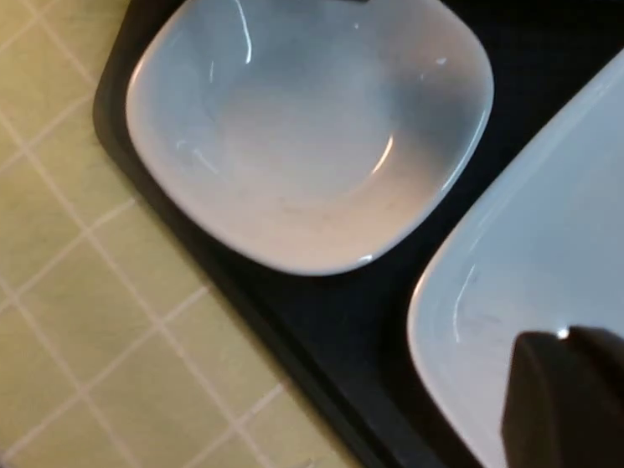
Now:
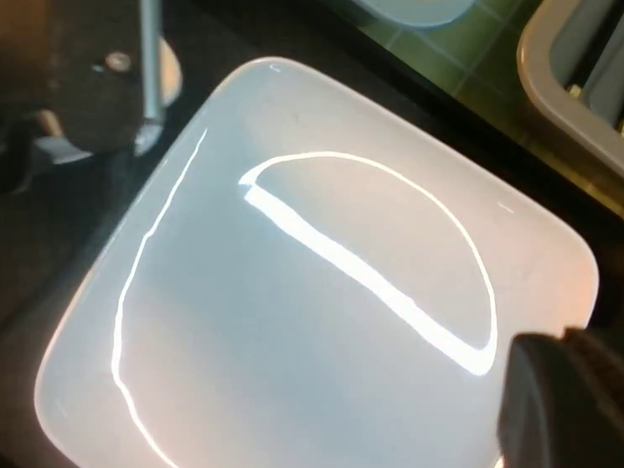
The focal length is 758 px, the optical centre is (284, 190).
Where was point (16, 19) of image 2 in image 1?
moved
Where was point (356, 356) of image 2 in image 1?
out of view
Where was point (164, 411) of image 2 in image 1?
hidden
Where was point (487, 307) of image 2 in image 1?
out of view
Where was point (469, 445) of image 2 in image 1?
out of view
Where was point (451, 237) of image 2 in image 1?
out of view
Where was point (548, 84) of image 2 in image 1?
out of view
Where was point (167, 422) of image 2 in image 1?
hidden
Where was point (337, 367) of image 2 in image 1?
out of view
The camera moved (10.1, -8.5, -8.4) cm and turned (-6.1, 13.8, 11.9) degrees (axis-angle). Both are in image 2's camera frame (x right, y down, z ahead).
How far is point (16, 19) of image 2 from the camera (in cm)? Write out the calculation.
In image 1: it moved, so can't triangulate
Depth ≈ 20.1 cm
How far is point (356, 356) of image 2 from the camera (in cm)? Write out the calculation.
In image 1: out of view, so can't triangulate
Depth ≈ 40.1 cm
